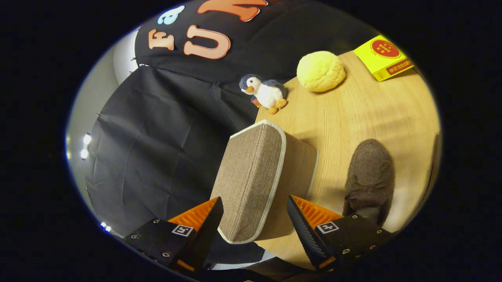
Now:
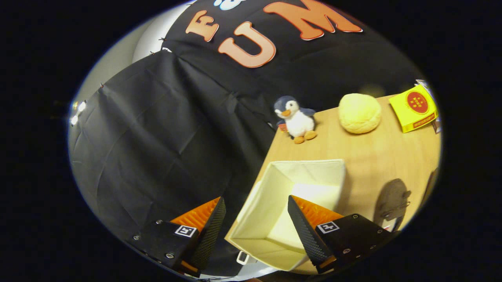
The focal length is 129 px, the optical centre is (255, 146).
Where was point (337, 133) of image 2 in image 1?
[304, 95]
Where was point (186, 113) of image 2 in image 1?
[179, 113]
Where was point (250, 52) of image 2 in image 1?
[210, 46]
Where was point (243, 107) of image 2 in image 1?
[228, 92]
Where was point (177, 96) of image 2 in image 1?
[167, 101]
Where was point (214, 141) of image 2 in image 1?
[210, 130]
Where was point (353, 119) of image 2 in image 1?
[306, 77]
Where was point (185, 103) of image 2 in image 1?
[176, 105]
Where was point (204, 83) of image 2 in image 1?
[186, 82]
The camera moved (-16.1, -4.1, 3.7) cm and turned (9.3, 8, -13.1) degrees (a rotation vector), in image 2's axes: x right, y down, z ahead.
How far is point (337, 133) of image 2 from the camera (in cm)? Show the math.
In image 1: (304, 95)
Lens distortion: too large to triangulate
Depth by eye: about 43.3 cm
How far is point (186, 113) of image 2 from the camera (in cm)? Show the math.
In image 1: (179, 113)
Lens distortion: too large to triangulate
Depth by eye: about 74.9 cm
